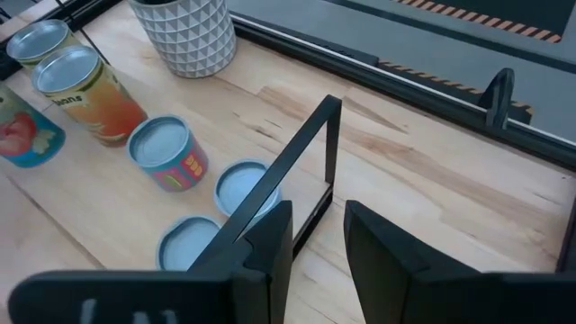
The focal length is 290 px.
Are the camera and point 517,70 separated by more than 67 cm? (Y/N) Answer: Y
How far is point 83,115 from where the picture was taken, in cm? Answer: 32.2 cm
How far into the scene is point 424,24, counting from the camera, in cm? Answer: 178.9 cm
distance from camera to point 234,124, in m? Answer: 0.427 m
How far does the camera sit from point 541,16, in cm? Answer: 172.0 cm
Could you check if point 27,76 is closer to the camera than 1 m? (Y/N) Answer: Y
